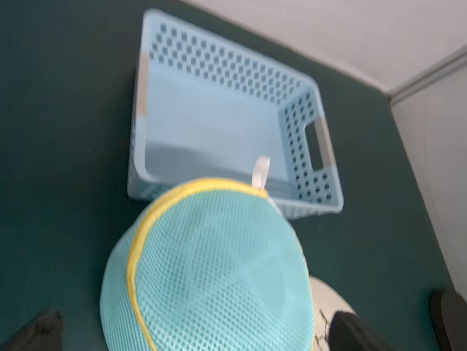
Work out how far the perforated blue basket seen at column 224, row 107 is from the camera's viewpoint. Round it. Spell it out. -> forty-seven centimetres
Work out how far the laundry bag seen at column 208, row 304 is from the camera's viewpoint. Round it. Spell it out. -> seventeen centimetres
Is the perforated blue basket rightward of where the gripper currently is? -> yes
